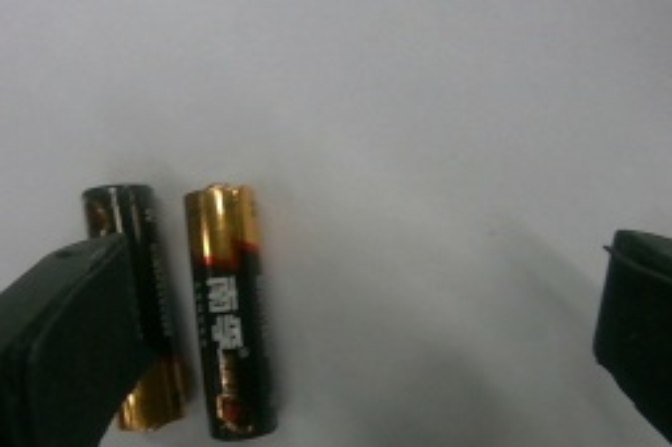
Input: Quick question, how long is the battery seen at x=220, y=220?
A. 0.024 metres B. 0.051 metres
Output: B
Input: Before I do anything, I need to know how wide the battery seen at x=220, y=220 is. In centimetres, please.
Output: 1.4 centimetres
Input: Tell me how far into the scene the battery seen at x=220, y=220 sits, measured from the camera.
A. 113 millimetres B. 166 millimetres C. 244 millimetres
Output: A
